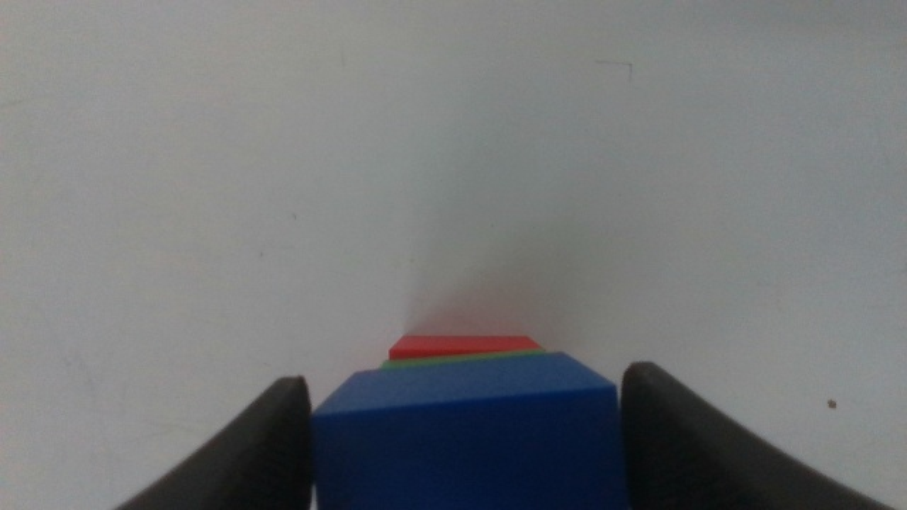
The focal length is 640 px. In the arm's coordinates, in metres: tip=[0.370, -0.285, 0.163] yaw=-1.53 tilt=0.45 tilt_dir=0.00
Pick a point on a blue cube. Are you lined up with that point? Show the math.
Blue cube: at (468, 446)
Spot straight below the gripper: (480, 412)
Offset right in the picture: about -0.002 m
Offset up in the picture: about -0.004 m
Picture right, in the arm's axes = (cos(yaw), sin(yaw)) = (cos(-1.53), sin(-1.53)) = (0.041, -0.999)
Picture up, in the arm's axes = (-sin(yaw), cos(yaw)) = (0.999, 0.041)
Move = offset right * picture right + offset up * picture up = -0.002 * (0.041, -0.999) + (-0.004) * (0.999, 0.041) = (-0.004, 0.002) m
New position = tip + move = (0.370, -0.285) + (-0.004, 0.002) = (0.366, -0.283) m
Distance to move = sqrt((-0.004)^2 + 0.002^2) = 0.004 m
Lined up (within 0.02 m)? 0.004 < 0.02, so yes
